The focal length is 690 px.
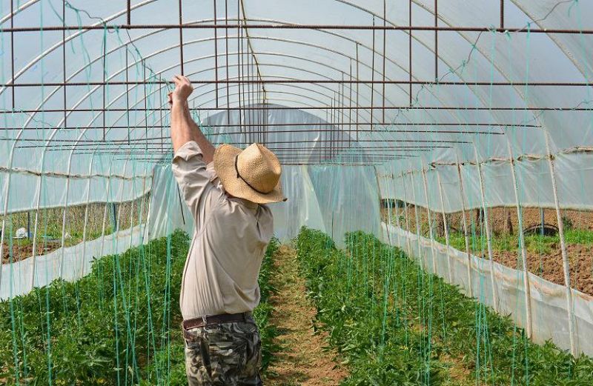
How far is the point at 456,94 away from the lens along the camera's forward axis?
36.5 ft

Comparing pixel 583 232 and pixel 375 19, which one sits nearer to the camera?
pixel 375 19

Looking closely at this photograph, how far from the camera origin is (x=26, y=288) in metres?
10.7

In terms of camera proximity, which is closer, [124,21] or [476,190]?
[124,21]

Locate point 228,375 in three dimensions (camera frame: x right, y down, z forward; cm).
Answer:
(-32, 86, 321)

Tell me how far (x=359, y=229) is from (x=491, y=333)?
40.1ft

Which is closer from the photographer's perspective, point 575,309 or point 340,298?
point 575,309

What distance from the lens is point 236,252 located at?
10.7 feet

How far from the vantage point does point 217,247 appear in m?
3.24

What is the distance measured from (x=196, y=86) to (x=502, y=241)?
837 centimetres

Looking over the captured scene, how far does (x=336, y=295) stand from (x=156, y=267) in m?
3.87

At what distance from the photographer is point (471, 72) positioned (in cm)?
1009

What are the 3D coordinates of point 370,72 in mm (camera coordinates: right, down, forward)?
(1485, -2408, 13664)

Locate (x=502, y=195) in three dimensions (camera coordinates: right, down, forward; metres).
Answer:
(3.68, 0.05, 12.21)

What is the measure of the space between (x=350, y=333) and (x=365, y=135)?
437 inches

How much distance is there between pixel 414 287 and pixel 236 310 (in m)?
7.31

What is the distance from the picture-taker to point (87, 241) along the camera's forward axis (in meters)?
14.9

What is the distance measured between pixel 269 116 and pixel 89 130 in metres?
7.75

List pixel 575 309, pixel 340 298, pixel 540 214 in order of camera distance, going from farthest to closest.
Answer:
pixel 540 214, pixel 340 298, pixel 575 309

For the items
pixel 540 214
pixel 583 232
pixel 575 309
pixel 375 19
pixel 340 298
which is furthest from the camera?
pixel 540 214

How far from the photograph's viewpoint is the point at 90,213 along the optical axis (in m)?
19.0

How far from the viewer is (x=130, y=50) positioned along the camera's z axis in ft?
40.9

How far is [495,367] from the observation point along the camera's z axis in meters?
6.61
